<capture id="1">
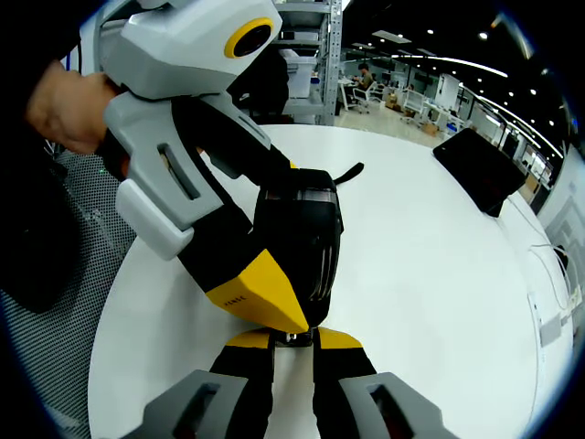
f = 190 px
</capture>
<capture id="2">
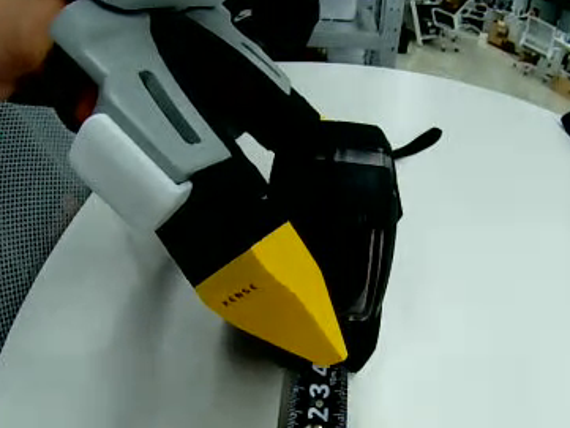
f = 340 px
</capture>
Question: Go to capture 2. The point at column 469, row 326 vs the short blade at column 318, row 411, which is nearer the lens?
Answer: The short blade at column 318, row 411

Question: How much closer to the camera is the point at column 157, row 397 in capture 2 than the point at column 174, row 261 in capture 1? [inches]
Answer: 1.3 inches

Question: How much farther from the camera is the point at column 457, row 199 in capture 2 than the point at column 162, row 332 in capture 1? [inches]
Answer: 4.3 inches

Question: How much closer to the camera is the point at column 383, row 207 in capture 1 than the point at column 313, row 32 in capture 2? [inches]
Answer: 24.9 inches

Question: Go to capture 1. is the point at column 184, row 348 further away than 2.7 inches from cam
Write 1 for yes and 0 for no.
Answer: 1

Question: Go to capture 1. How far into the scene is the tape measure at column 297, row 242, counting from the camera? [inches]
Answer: 3.4 inches

